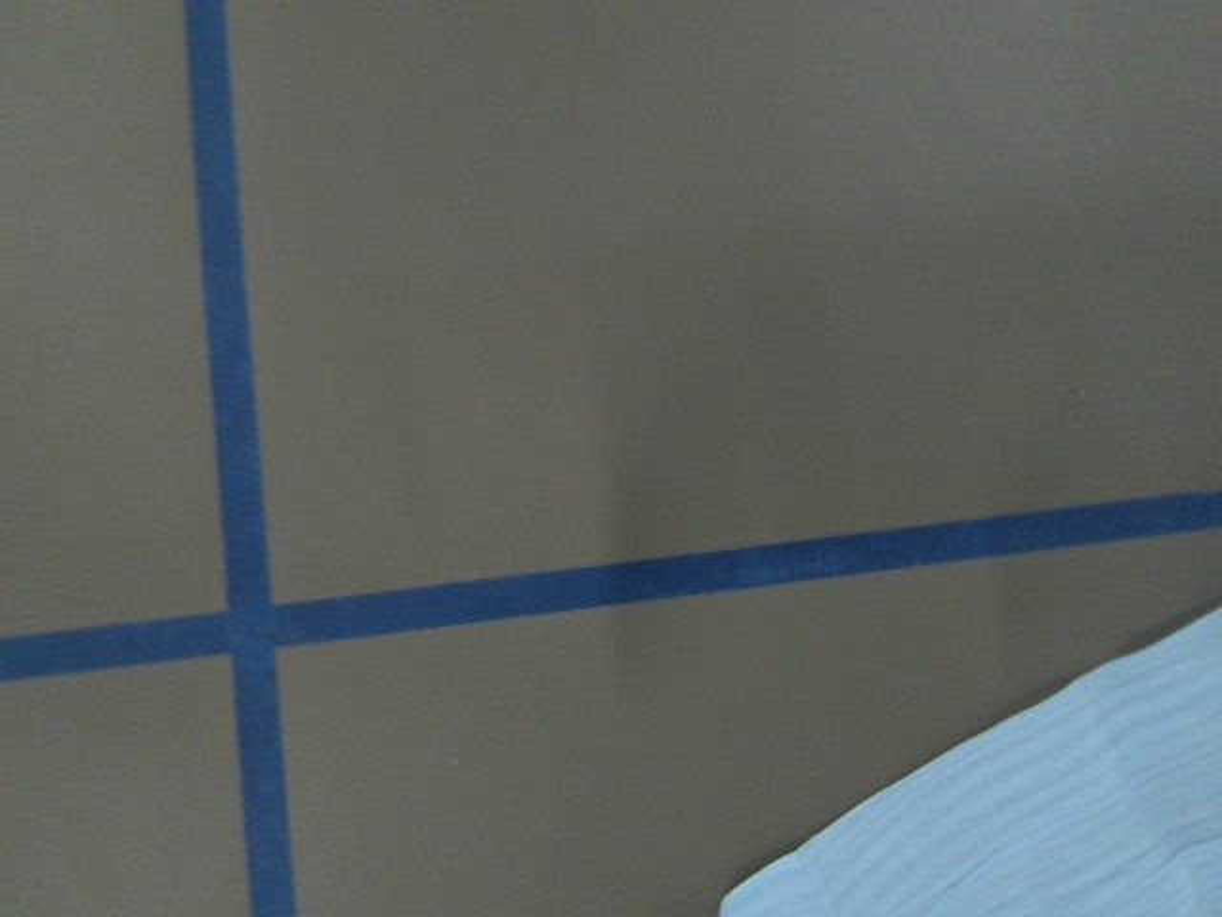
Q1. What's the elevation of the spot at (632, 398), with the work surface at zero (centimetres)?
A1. Approximately 0.0 cm.

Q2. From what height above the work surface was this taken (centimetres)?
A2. Approximately 21.4 cm.

